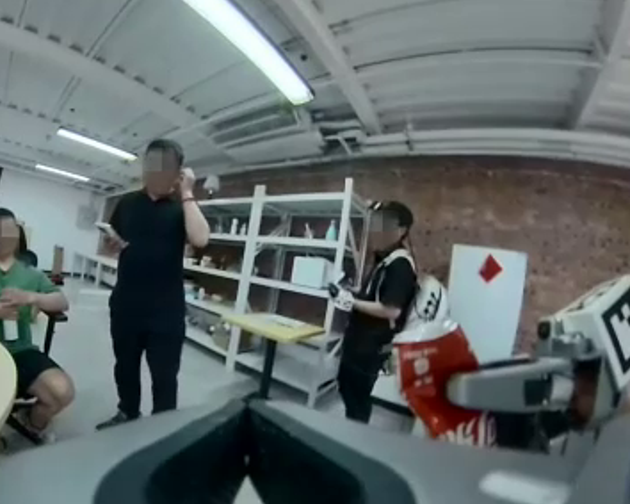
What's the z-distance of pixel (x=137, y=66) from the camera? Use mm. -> Pixel (x=137, y=66) sits about 1875 mm away.
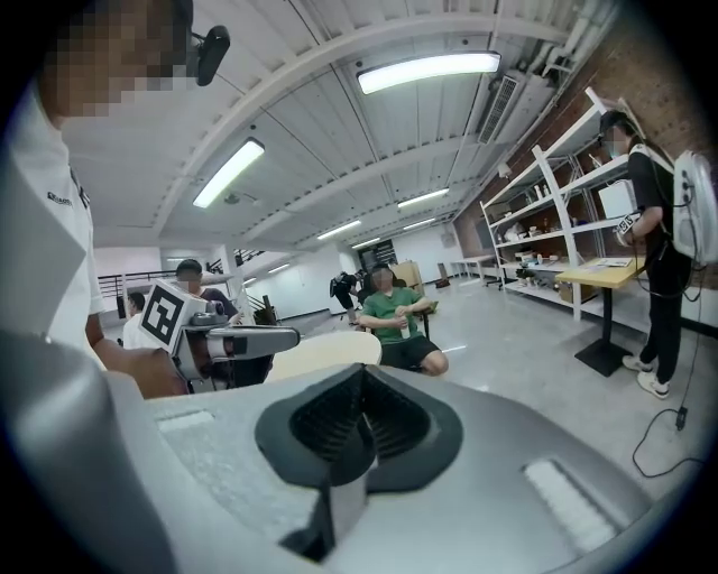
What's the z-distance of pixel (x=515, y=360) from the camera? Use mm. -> Pixel (x=515, y=360) sits about 1149 mm away.
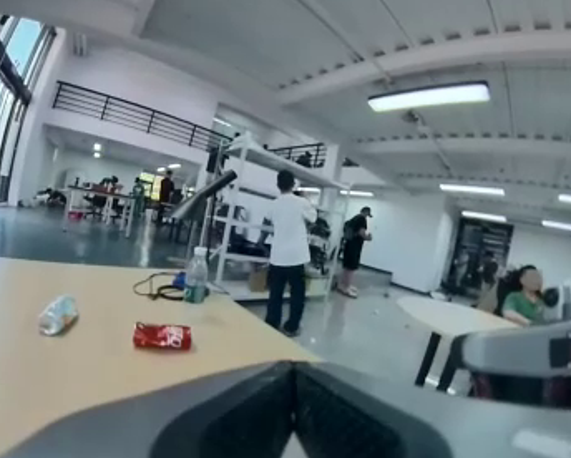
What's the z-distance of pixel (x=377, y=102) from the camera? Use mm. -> Pixel (x=377, y=102) sits about 2287 mm away.
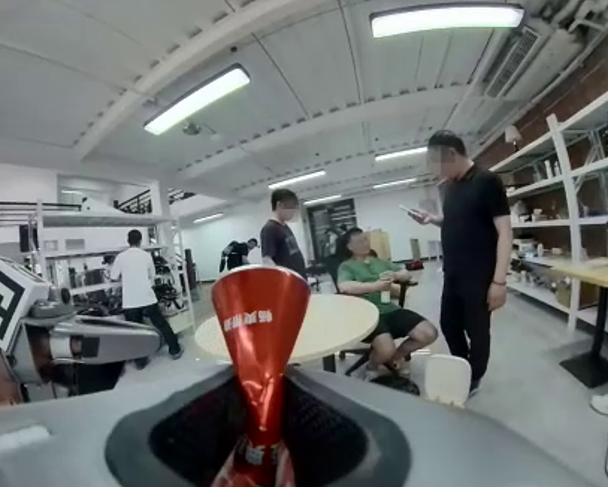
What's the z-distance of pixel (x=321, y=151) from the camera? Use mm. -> Pixel (x=321, y=151) sits about 4181 mm away.
